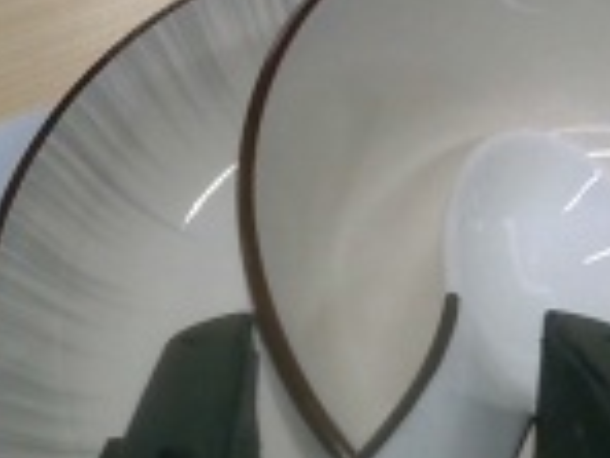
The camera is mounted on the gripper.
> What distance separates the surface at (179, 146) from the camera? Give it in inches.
About 7.3in.
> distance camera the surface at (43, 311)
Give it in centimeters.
About 15.4cm.
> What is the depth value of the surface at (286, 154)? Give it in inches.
About 4.9in.
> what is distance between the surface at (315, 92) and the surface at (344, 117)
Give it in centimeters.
About 1.0cm.
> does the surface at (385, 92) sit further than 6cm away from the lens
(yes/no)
Yes.
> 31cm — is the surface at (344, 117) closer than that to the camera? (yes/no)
Yes.
